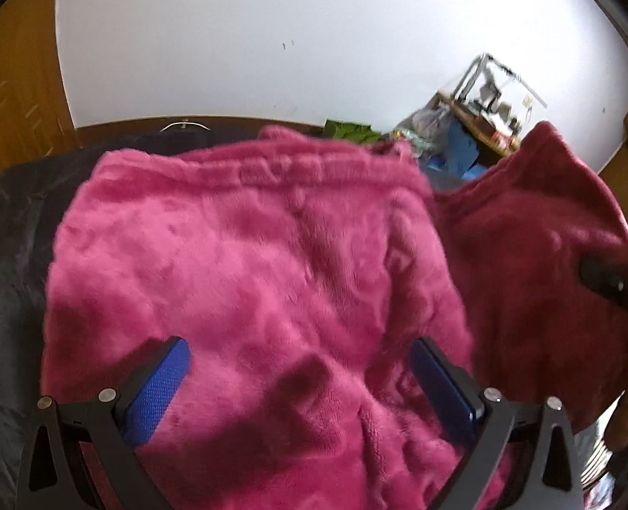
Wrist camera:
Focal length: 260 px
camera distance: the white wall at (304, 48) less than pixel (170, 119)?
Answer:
Yes
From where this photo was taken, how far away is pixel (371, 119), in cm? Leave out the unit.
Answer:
142.2
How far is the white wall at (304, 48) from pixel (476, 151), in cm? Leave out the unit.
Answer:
105.0
